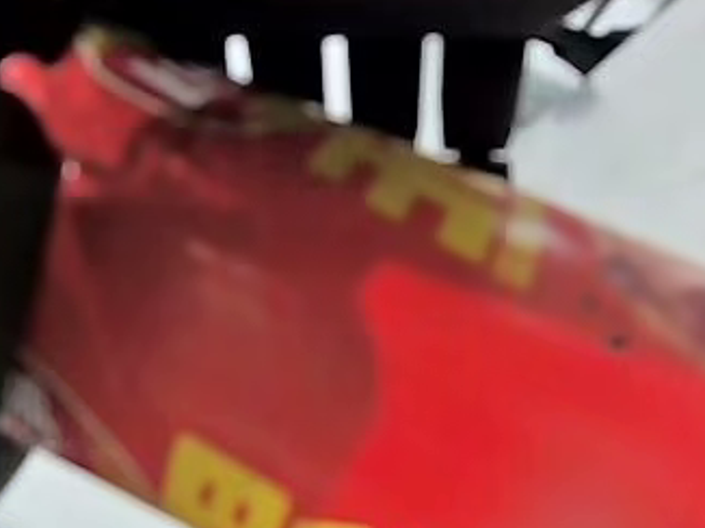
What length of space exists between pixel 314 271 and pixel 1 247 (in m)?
0.033

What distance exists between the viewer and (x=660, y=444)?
6.7cm

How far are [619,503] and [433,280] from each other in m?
0.028

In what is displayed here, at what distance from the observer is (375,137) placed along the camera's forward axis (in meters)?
0.081

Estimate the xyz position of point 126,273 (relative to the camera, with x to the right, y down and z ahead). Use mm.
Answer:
(-26, 1, 77)

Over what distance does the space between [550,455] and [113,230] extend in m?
0.054

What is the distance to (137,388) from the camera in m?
0.078

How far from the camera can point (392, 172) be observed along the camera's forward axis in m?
0.077

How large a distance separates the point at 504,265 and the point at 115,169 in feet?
0.154

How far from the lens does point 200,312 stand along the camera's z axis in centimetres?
7.6

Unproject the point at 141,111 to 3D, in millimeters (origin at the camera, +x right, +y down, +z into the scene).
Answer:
(-26, -19, 80)

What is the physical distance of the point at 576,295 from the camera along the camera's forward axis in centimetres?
7.1

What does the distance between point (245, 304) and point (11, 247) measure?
0.025 metres

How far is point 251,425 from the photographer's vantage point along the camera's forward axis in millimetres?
76

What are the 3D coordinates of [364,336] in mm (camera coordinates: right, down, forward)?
(1, 8, 74)

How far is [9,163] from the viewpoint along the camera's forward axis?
0.065m

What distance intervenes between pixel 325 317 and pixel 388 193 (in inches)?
0.62

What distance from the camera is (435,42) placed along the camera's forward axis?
0.279 ft
